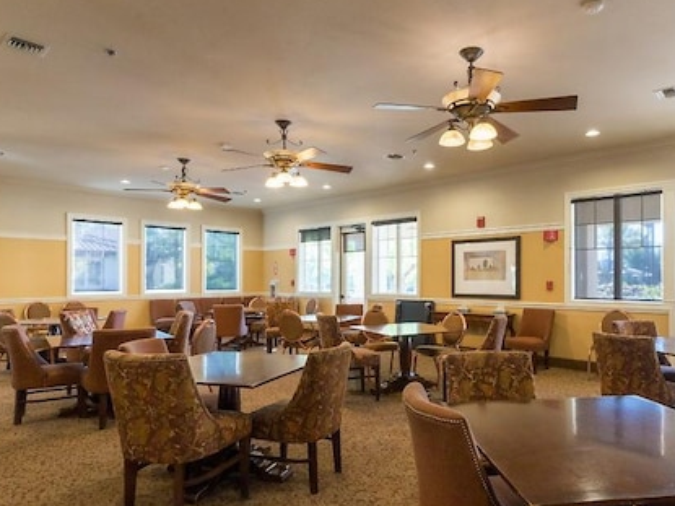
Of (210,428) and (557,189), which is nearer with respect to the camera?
(210,428)

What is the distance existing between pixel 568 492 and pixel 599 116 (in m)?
4.80

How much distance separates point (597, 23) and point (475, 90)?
930mm

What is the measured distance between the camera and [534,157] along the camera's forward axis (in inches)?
269

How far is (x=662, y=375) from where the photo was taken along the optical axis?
3538 millimetres

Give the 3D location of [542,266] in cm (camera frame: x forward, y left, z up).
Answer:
(703, -307, -19)

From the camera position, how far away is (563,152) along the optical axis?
256 inches

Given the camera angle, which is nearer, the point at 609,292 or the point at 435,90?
the point at 435,90

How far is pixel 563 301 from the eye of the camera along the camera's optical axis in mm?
6749

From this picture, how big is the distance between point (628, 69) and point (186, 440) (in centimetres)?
425

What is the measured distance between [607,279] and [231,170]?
5512 millimetres

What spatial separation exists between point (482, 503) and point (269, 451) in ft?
8.69

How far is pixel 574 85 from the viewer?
4.25m

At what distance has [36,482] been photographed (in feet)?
11.4

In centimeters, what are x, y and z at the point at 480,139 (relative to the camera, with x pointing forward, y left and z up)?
(353, -105, 83)

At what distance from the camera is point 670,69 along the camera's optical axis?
3.84 m

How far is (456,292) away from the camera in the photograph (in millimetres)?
8137

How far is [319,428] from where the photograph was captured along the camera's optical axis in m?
3.06

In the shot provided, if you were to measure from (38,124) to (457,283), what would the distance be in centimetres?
608

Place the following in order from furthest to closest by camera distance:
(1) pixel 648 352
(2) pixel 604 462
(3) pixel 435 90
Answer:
(3) pixel 435 90, (1) pixel 648 352, (2) pixel 604 462

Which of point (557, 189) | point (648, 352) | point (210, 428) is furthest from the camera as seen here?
point (557, 189)

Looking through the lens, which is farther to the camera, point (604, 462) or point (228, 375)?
point (228, 375)

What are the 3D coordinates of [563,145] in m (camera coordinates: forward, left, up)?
(6.20, -2.97, 1.40)
